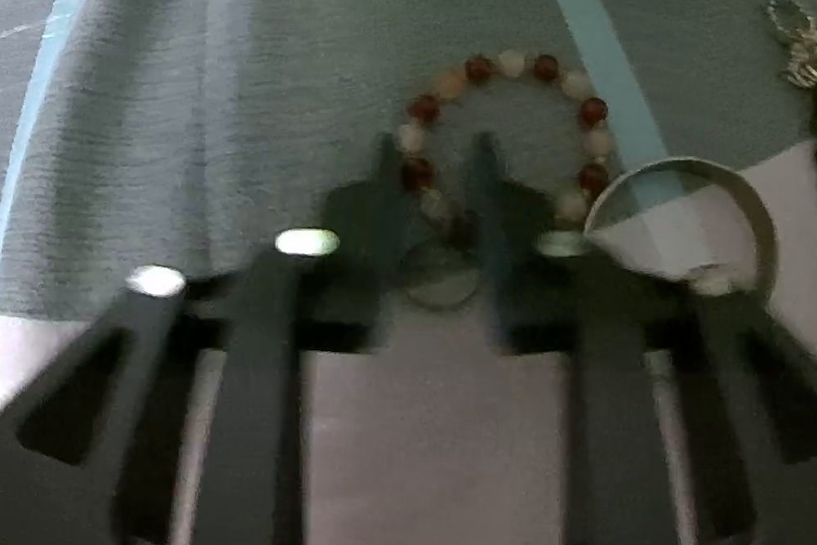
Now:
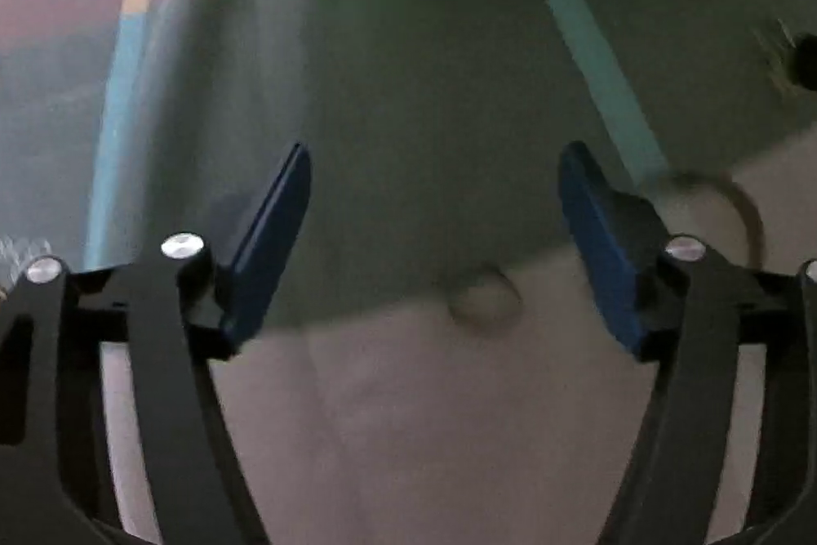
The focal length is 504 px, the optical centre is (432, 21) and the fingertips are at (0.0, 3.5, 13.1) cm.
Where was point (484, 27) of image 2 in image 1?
out of view
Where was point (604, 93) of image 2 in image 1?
[599, 67]
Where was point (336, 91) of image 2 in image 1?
[287, 41]
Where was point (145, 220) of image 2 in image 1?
[58, 168]
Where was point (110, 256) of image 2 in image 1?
[20, 204]
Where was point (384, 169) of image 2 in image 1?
[330, 134]
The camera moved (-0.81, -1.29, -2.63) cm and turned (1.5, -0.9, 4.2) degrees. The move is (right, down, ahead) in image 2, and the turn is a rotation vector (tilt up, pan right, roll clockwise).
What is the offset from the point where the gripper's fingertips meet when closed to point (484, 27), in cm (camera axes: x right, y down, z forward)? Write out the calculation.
Match in image 1: out of view, so can't triangulate
Estimated depth ≈ 19.7 cm
Right of the camera = (x − centre x) × depth / focal length = (484 − 432) × 19.7 / 504 = 2.0 cm
Down from the camera = (y − centre y) × depth / focal length = (27 − 21) × 19.7 / 504 = 0.2 cm
Offset = (right, down, depth) − fingertips = (2.0, 0.2, 19.7) − (0.0, 3.5, 13.1) = (2.0, -3.3, 6.6) cm
If I closed now, would that point be between the fingertips? no
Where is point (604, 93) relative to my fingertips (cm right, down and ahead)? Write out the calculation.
Match in image 1: (599, 67)
Lens distortion: too large to triangulate
Estimated depth ≈ 17.5 cm
Right of the camera ≈ 6.3 cm
Down from the camera ≈ 2.6 cm
Offset = (right, down, depth) − fingertips = (6.3, 2.6, 17.5) − (0.0, 3.5, 13.1) = (6.3, -0.9, 4.4) cm
If I closed now, would that point be between the fingertips? no
